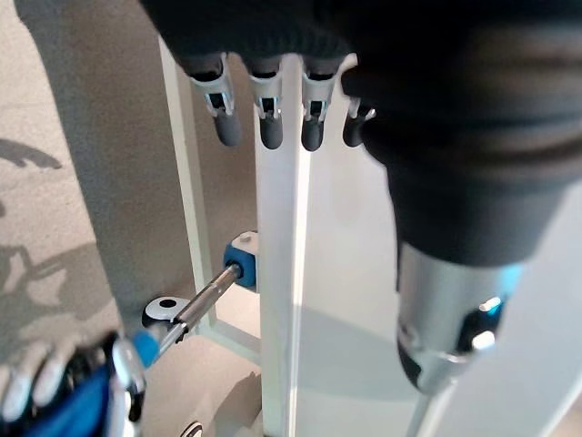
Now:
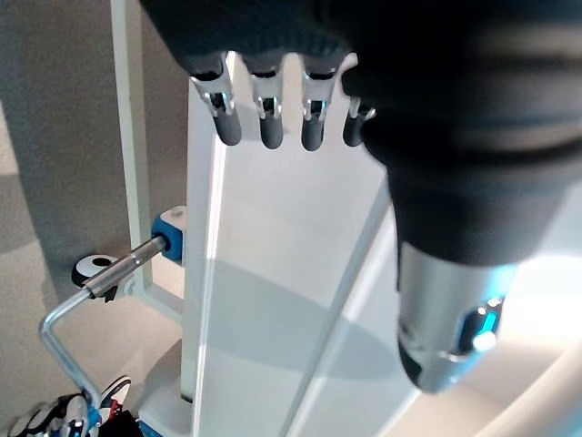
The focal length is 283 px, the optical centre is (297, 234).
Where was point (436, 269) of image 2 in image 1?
on the gripper
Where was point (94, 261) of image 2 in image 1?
[161, 303]
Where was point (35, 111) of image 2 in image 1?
[102, 169]
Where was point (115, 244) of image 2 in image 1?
[176, 285]
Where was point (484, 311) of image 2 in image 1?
on the gripper
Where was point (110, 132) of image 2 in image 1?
[166, 179]
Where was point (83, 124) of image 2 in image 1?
[143, 175]
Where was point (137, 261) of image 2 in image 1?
[219, 290]
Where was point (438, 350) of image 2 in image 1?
on the gripper
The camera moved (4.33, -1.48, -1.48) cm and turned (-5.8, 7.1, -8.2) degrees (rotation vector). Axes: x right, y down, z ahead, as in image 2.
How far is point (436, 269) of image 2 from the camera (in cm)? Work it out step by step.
Same point in image 1: it moves with the camera, so can't triangulate
Depth: about 6.1 cm
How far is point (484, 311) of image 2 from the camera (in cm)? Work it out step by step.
Same point in image 1: it moves with the camera, so can't triangulate
Depth: about 6.3 cm
